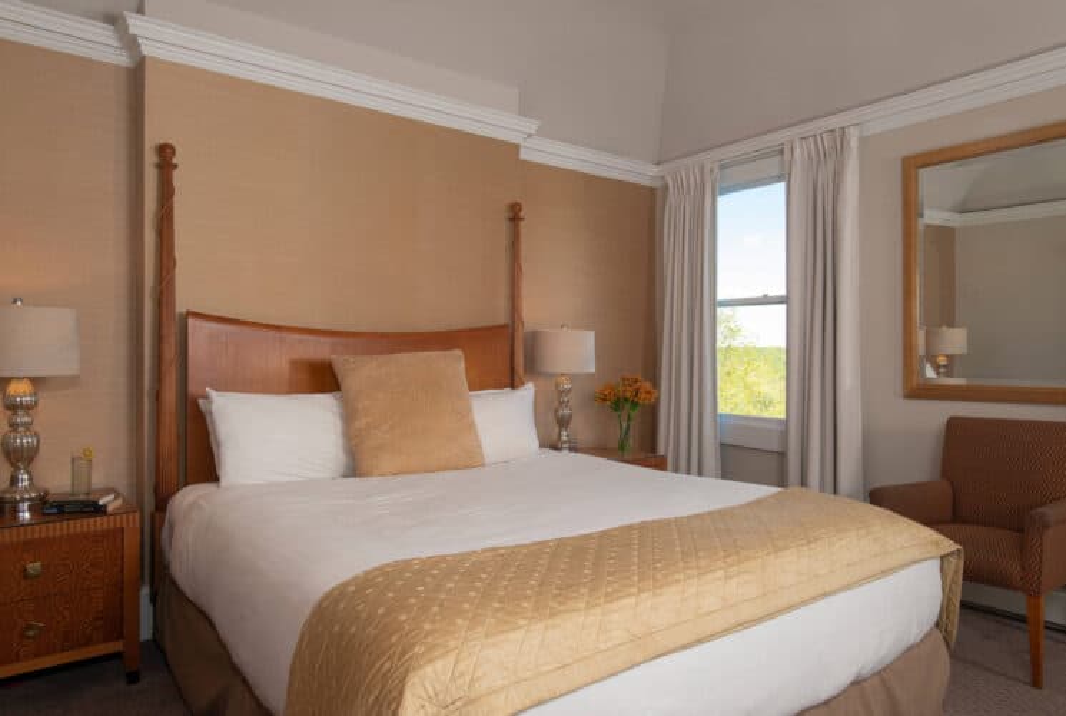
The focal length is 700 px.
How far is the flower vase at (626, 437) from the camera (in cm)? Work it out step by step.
Endpoints: (625, 412), (625, 456)
Real span ~ 27.4 cm
Span in pixels = 456 - 412 = 44 px
Distance from the camera = focal length * real span / span in pixels = 700 * 27.4 / 44 = 435.9 cm
